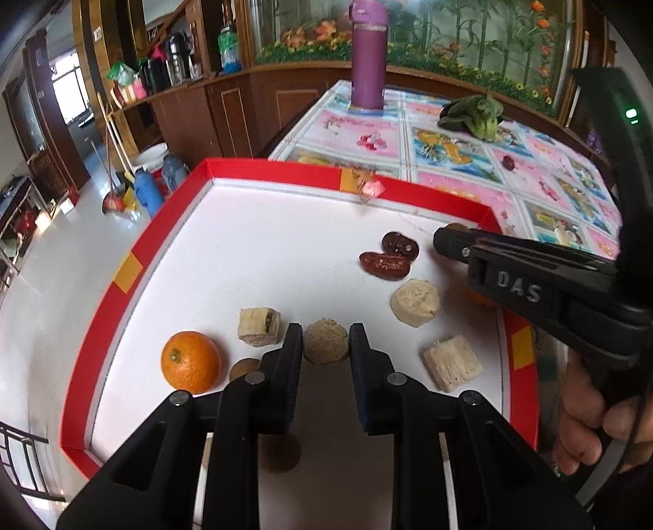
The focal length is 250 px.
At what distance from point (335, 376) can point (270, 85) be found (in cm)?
138.2

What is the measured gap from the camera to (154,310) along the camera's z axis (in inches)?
5.48

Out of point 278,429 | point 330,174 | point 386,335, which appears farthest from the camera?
point 330,174

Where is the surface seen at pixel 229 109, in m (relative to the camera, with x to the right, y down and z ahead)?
(-0.504, -0.853, 1.081)

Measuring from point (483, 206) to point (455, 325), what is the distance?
10.9 centimetres

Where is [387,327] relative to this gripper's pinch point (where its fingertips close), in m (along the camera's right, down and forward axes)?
(0.037, 0.000, 0.009)

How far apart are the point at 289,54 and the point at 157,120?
0.853 meters

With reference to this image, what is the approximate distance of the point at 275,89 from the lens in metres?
1.043

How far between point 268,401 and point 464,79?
4.740 feet

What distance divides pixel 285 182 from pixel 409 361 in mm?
168

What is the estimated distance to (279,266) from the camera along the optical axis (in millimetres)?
163

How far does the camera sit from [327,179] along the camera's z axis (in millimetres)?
196

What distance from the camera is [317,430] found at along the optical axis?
0.344 feet

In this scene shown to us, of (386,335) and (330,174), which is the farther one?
(330,174)

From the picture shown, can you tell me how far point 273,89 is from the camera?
1042 millimetres

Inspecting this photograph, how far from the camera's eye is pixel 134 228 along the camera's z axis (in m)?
1.311

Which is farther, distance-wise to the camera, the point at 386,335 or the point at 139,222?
the point at 139,222

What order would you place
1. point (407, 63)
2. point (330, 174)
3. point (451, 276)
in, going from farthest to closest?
point (407, 63) > point (330, 174) > point (451, 276)

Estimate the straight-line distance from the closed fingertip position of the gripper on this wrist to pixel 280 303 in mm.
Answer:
34

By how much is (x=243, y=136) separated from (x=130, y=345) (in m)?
1.430

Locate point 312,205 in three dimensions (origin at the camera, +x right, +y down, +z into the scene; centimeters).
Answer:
(-0.9, -5.2, 20.1)

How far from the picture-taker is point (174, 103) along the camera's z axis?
3.167 ft

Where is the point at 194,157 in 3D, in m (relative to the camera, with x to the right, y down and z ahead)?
(-0.794, -0.682, 1.281)

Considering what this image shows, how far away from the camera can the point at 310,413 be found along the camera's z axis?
0.110 meters

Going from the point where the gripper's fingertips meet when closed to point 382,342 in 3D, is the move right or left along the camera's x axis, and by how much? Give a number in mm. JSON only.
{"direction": "right", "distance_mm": 33}

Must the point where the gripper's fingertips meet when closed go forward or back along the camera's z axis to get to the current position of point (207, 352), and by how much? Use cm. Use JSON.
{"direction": "back", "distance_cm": 2.5}

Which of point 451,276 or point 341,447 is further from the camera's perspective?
point 451,276
